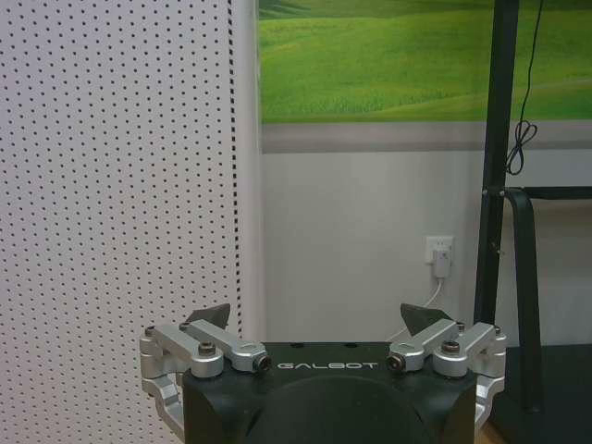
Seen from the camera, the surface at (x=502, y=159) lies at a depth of 36.3 inches.
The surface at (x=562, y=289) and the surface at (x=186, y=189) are 46.6 inches apart.
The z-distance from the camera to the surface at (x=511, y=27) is 34.4 inches.
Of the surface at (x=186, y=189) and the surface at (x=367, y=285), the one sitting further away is the surface at (x=367, y=285).
